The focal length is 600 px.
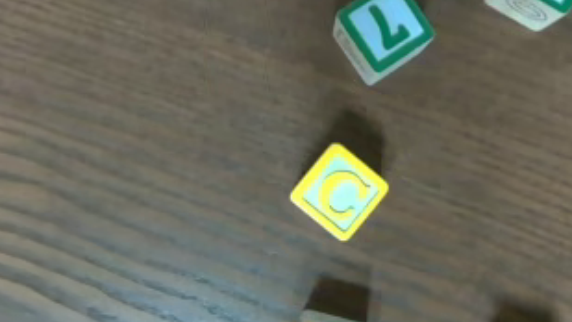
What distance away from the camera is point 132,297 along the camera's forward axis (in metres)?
0.27

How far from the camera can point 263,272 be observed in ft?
0.89

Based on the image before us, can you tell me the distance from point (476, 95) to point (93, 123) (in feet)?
0.57

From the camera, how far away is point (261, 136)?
27.4 centimetres

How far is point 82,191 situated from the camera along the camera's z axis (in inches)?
10.83

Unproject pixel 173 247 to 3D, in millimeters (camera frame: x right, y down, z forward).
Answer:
(-50, 39, 273)

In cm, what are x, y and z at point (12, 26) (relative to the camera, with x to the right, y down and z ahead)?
(-12.2, -6.0, 28.0)

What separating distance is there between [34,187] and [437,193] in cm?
18.1

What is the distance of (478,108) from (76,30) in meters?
0.18

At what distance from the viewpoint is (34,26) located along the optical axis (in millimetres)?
279

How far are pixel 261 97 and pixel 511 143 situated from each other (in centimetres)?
11.6

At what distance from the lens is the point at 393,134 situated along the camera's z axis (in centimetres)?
27.3

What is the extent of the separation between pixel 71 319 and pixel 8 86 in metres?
0.11

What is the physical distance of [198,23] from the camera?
27.7cm

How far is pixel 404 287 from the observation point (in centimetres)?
26.9

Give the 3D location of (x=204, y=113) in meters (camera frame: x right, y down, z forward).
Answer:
(-0.036, -0.021, 0.275)

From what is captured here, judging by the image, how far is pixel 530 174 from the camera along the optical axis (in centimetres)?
27.0

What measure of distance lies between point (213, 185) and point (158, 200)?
0.03 meters
